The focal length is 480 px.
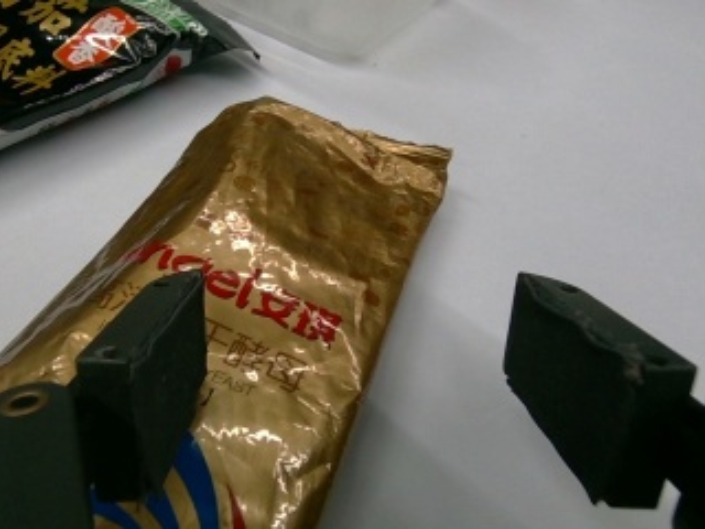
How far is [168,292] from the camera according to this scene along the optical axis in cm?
8.1

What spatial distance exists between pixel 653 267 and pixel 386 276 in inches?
4.32

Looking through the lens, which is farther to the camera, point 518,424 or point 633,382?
point 518,424

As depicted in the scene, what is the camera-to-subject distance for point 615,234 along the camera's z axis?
7.52 inches

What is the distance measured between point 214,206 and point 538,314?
0.088 meters

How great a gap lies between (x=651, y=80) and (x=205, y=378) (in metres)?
0.283

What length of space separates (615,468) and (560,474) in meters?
0.063

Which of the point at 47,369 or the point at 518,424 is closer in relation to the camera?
the point at 47,369

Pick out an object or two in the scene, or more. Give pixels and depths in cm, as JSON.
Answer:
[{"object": "gold packet", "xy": [252, 320], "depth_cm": 11.7}]

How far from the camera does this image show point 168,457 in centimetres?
7.9

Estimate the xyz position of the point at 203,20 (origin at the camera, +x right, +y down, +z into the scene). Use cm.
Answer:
(-6.4, -10.5, 20.0)

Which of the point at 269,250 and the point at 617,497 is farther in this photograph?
the point at 269,250

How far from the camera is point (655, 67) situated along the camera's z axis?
28.1cm

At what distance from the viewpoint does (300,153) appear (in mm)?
156

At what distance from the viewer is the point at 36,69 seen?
6.69 inches

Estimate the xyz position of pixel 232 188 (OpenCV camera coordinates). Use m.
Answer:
(-0.035, -0.022, 0.137)

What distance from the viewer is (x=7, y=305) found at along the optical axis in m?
0.134

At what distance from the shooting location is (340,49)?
246 millimetres
